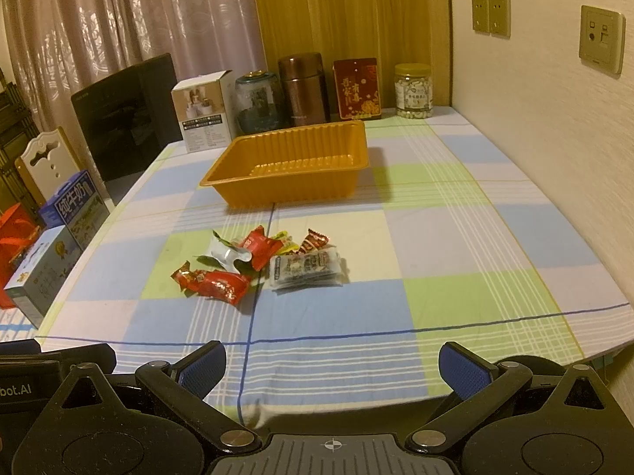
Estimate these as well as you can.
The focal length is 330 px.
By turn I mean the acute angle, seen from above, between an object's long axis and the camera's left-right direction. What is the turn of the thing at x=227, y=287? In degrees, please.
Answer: 25
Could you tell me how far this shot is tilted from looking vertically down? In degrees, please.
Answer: 52
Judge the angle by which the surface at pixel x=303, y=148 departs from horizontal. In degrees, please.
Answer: 77
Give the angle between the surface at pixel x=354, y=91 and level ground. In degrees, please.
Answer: 89
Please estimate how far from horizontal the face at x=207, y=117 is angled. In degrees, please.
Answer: 90
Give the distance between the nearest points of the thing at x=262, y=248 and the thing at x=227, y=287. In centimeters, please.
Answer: 2
